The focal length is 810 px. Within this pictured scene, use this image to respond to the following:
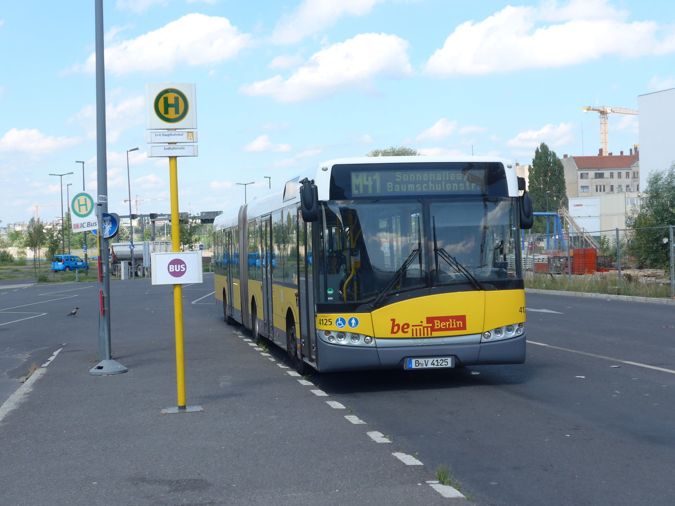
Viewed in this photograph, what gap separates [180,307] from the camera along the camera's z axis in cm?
855

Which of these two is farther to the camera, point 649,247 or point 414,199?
point 649,247

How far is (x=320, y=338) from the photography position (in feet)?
32.2

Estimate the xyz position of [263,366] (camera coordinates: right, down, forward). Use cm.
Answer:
(-115, 178, 1270)

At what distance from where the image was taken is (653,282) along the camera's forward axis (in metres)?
27.6

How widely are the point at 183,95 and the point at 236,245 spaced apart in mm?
9441

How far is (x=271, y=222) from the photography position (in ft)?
44.8

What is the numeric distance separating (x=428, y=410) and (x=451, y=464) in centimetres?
239

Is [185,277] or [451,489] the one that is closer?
[451,489]

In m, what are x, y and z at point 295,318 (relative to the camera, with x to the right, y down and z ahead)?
(-0.60, 0.93, 11.53)

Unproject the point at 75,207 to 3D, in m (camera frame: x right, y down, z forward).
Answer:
(-4.44, -0.77, 13.79)

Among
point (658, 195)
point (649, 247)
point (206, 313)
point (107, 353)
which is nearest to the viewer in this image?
point (107, 353)

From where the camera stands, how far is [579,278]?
32906 millimetres

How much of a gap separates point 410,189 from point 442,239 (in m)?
0.74

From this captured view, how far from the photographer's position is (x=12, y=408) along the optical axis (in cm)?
952

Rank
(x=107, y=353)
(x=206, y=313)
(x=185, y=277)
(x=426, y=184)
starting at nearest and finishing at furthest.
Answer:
(x=185, y=277) < (x=426, y=184) < (x=107, y=353) < (x=206, y=313)

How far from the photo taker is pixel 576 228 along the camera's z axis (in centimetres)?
5978

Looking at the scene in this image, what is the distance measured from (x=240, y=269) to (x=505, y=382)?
8.43m

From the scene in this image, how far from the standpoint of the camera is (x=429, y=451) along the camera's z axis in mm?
6809

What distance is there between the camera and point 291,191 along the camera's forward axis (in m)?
11.9

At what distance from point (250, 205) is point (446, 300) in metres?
7.78

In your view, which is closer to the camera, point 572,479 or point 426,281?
point 572,479

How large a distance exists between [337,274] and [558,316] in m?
12.1
